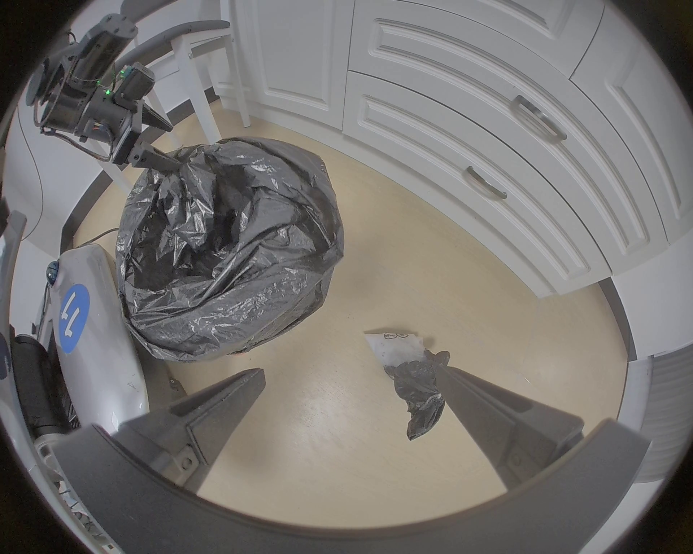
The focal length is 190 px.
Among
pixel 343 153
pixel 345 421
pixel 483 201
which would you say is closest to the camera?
pixel 345 421

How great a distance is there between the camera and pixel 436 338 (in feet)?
1.251

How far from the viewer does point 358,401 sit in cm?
32.8

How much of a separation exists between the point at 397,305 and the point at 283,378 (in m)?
0.281

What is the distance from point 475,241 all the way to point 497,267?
0.339 feet

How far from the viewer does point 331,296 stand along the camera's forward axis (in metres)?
0.395

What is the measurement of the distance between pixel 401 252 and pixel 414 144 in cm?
26.8

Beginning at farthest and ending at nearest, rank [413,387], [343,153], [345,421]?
1. [343,153]
2. [345,421]
3. [413,387]

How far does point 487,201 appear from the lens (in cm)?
36.0

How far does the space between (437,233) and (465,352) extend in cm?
31.0

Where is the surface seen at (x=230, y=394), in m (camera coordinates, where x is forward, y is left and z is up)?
(0.060, 0.046, -0.047)

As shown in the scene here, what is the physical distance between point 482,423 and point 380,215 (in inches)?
18.72

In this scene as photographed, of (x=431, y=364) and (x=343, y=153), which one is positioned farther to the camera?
(x=343, y=153)

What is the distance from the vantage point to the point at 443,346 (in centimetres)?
37.6

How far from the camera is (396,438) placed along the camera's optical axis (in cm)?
30.6

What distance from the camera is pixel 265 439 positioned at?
0.284 meters

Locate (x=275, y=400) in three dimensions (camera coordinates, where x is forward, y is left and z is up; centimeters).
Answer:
(31.4, 13.8, -24.2)

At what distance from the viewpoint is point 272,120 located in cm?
57.4

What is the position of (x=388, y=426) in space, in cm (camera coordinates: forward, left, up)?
(31.4, -8.7, -30.2)

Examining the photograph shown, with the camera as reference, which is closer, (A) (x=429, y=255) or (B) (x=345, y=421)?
(B) (x=345, y=421)

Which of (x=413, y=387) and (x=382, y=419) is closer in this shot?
(x=413, y=387)

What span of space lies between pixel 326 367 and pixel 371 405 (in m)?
0.120

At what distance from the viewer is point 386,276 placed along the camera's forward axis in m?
0.419
